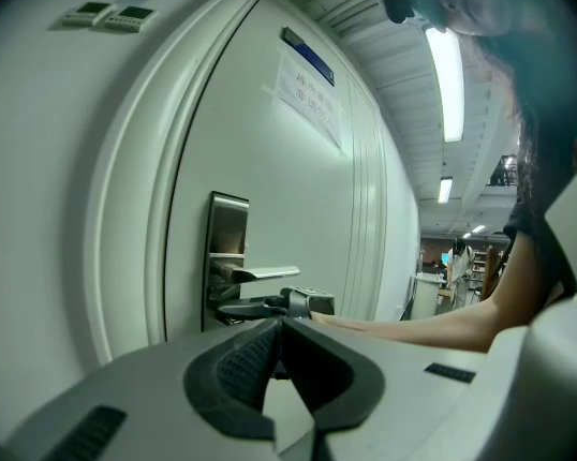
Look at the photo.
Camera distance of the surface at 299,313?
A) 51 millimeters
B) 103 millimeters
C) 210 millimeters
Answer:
C) 210 millimeters
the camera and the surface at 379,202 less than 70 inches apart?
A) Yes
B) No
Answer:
A) Yes
